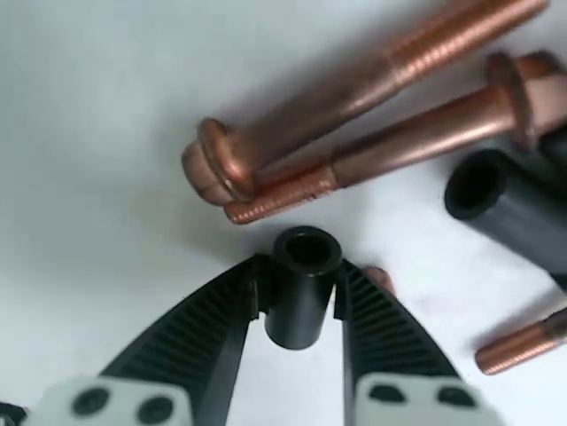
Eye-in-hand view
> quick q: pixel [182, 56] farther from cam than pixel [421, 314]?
No.
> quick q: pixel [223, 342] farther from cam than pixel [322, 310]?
No.
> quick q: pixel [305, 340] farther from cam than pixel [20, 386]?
No.
